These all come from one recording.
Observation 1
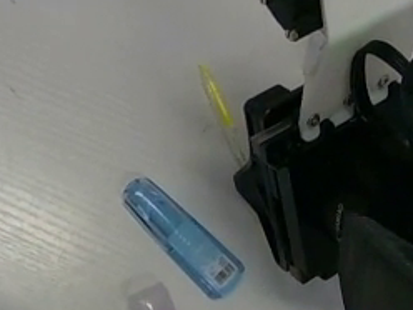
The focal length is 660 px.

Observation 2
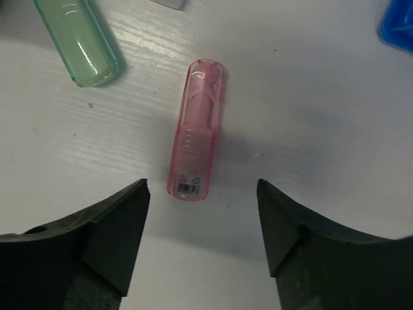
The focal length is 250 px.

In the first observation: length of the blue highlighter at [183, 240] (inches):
3.4
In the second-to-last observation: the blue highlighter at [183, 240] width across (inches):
1.0
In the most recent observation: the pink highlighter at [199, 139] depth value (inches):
5.8
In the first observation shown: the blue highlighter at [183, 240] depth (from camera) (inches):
14.8
